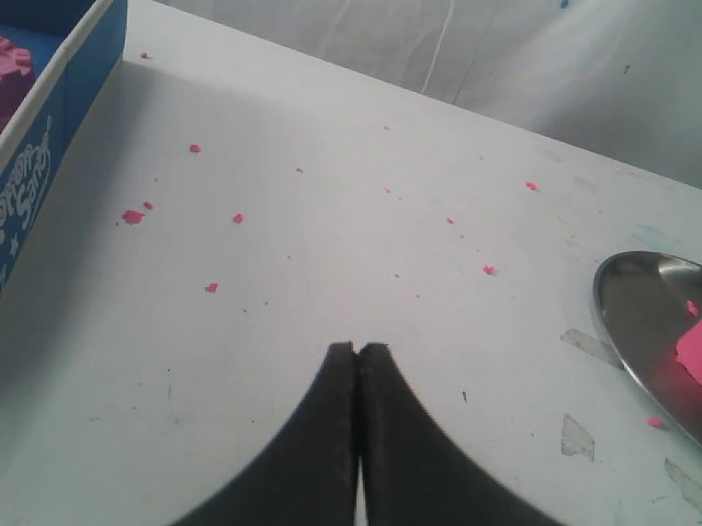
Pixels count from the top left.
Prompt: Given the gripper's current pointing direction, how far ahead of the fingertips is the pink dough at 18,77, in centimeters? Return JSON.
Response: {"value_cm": 30.5}

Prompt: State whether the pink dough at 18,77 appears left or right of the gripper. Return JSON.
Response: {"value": "left"}

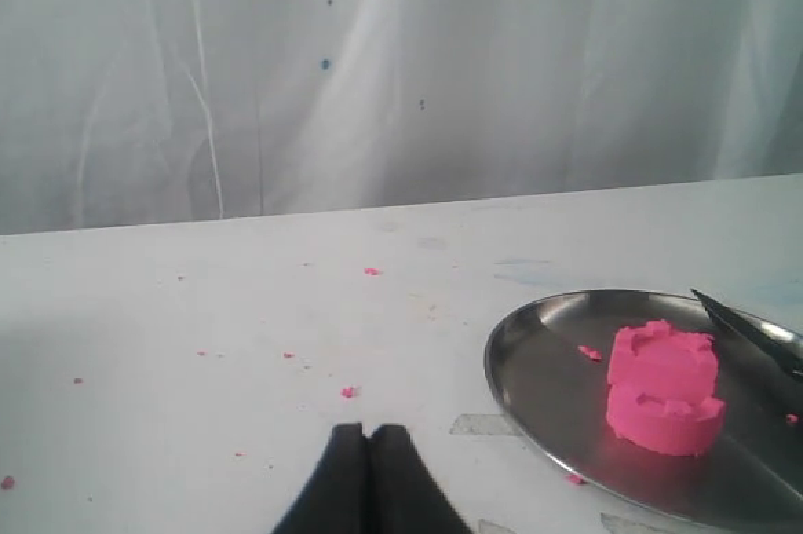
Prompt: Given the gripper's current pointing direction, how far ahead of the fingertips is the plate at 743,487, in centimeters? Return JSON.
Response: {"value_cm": 21.3}

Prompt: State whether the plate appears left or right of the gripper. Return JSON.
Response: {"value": "right"}

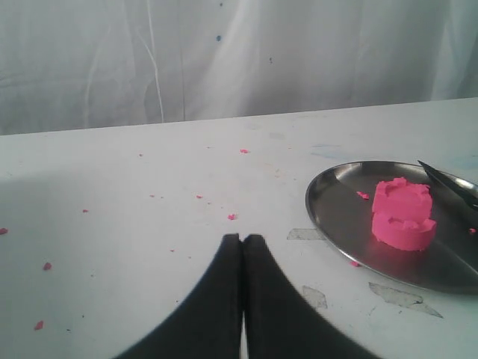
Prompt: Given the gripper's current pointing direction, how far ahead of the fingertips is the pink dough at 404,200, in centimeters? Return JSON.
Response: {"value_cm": 27.7}

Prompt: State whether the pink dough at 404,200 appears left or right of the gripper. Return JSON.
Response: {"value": "right"}

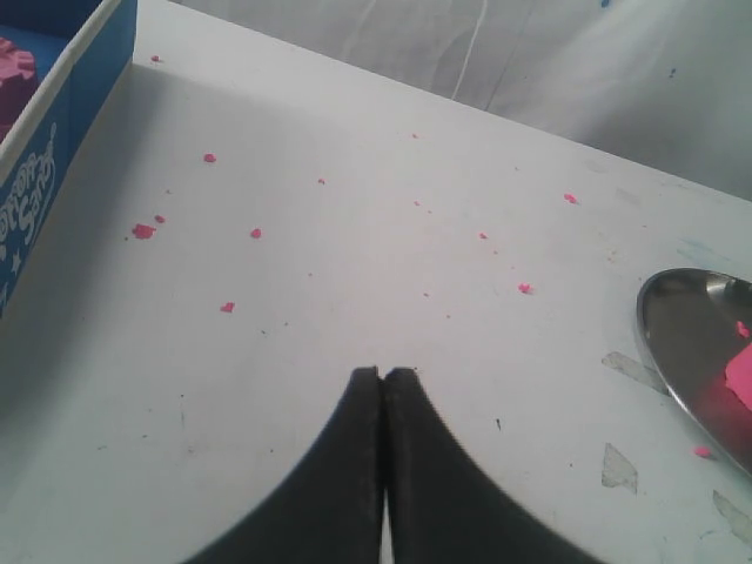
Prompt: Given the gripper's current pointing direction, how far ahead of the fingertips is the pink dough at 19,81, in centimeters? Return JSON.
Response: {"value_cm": 30.5}

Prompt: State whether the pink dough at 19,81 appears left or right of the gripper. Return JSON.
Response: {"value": "left"}

